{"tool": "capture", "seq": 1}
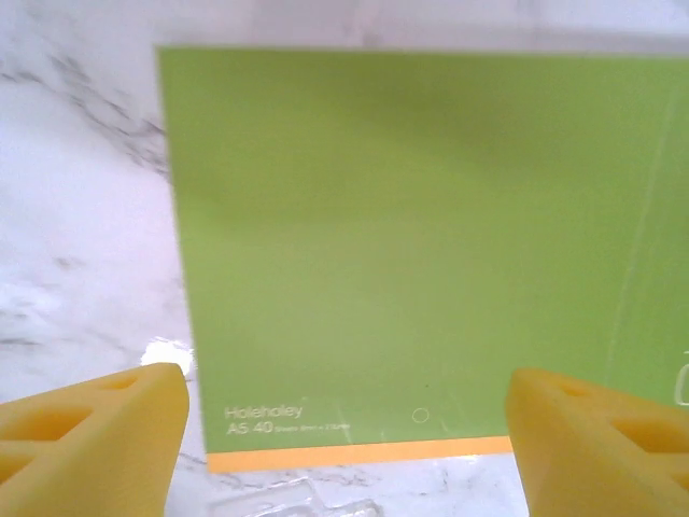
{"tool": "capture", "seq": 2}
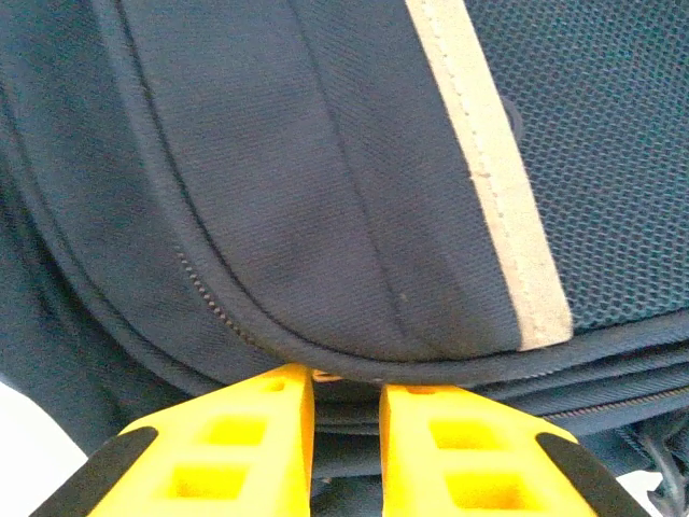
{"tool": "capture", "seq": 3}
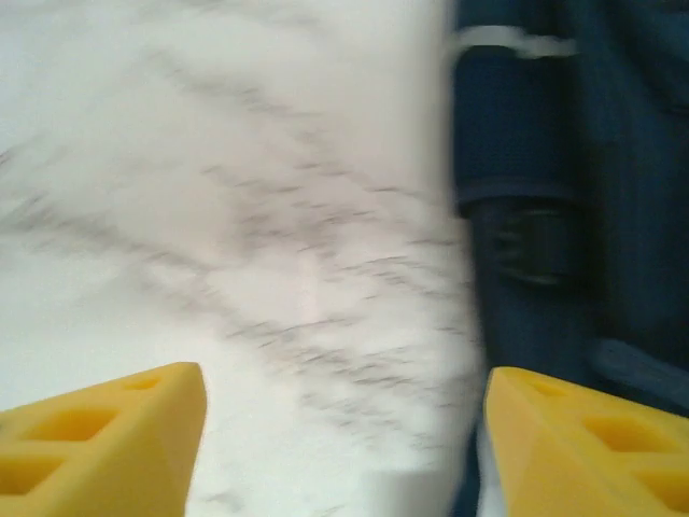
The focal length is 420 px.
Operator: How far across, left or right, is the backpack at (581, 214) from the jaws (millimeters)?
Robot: Right 93 mm.
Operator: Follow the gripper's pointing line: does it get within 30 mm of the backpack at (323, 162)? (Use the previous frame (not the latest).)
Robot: No.
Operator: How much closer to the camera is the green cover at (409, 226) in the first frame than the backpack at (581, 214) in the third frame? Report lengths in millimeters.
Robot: 25 mm.
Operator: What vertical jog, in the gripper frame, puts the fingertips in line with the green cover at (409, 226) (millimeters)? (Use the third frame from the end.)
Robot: Up 19 mm.
